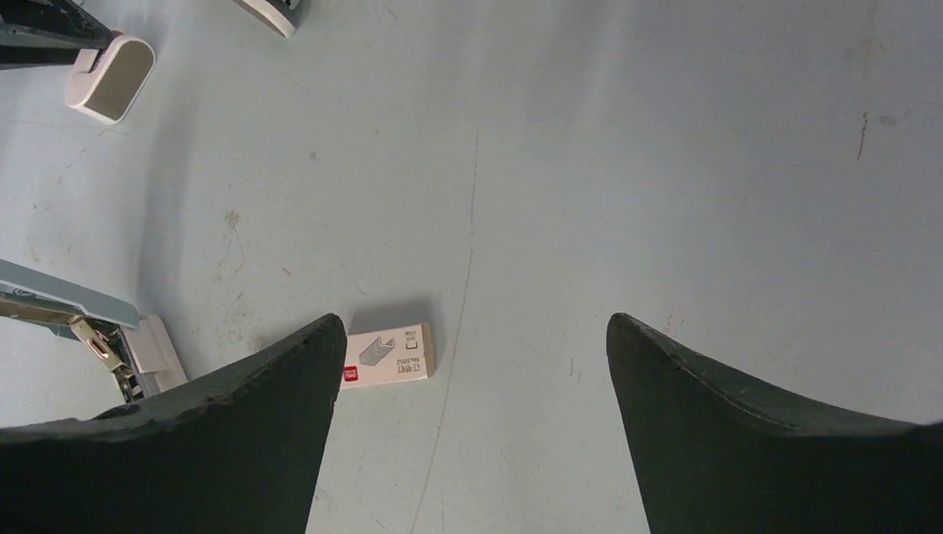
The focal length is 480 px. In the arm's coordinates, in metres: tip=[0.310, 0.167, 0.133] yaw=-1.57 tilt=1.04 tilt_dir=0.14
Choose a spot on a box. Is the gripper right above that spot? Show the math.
Box: at (387, 356)
Where the gripper would land: (527, 328)
Error right in the picture: about -0.078 m
Error up in the picture: about -0.015 m
Picture right, in the arm's axes = (cos(yaw), sin(yaw)) = (cos(-1.57), sin(-1.57)) = (0.001, -1.000)
Picture up, in the arm's axes = (-sin(yaw), cos(yaw)) = (1.000, 0.001)
Move = error right * picture right + error up * picture up = -0.078 * (0.001, -1.000) + (-0.015) * (1.000, 0.001) = (-0.015, 0.078) m
New position = tip + move = (0.310, 0.167) + (-0.015, 0.078) = (0.295, 0.245) m
Distance to move = sqrt((-0.015)^2 + 0.078^2) = 0.079 m
Lined up (within 0.02 m)? 0.079 >= 0.02, so no
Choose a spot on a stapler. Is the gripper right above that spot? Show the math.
Stapler: at (95, 323)
Where the gripper would land: (527, 328)
Error right in the picture: about -0.257 m
Error up in the picture: about 0.005 m
Picture right, in the arm's axes = (cos(yaw), sin(yaw)) = (cos(-1.57), sin(-1.57)) = (0.001, -1.000)
Picture up, in the arm's axes = (-sin(yaw), cos(yaw)) = (1.000, 0.001)
Move = error right * picture right + error up * picture up = -0.257 * (0.001, -1.000) + 0.005 * (1.000, 0.001) = (0.005, 0.257) m
New position = tip + move = (0.310, 0.167) + (0.005, 0.257) = (0.315, 0.424) m
Distance to move = sqrt(0.005^2 + 0.257^2) = 0.257 m
Lined up (within 0.02 m)? 0.257 >= 0.02, so no
